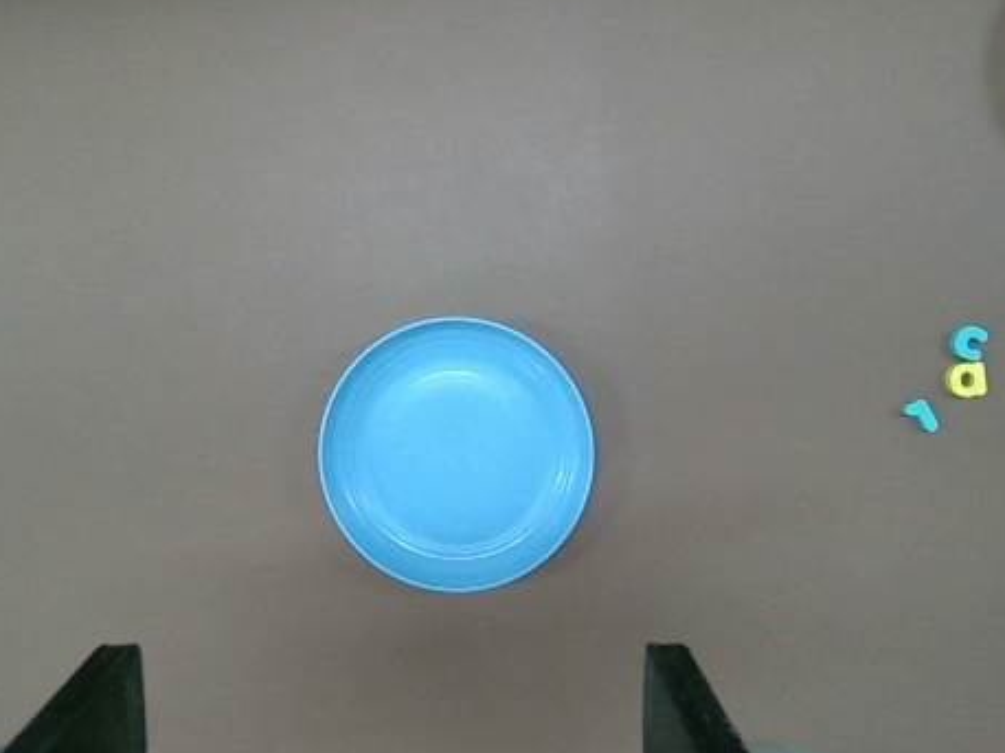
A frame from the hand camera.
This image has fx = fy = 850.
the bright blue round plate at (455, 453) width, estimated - 196mm
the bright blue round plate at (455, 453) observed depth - 624mm
